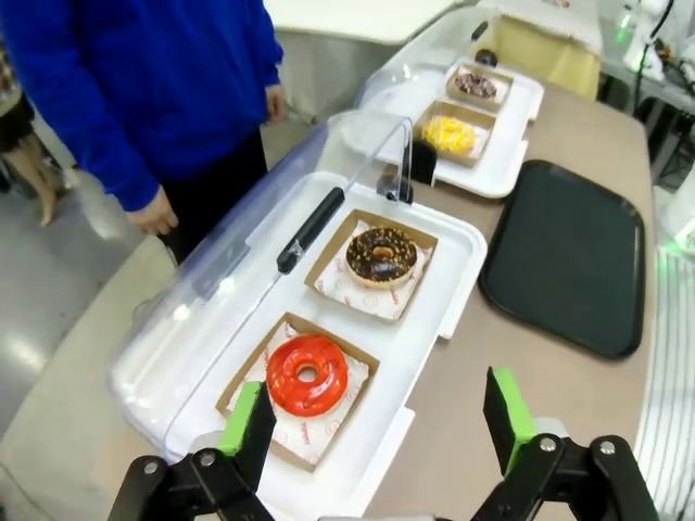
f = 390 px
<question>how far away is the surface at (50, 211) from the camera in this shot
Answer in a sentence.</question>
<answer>I'd estimate 73.8 in.</answer>
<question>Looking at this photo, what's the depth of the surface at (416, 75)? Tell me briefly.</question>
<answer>Roughly 24.5 in.</answer>
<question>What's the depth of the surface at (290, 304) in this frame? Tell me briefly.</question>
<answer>About 20.0 in from the camera.</answer>
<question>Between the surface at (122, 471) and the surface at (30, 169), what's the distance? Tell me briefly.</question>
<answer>86.3 in or so.</answer>
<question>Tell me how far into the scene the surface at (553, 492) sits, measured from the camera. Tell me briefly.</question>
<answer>Around 3.4 in.</answer>
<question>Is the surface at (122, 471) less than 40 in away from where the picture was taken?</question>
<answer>yep</answer>
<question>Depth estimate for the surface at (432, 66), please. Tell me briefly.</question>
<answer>24.8 in.</answer>
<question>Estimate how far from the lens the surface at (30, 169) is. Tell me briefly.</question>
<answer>Estimated at 66.8 in.</answer>
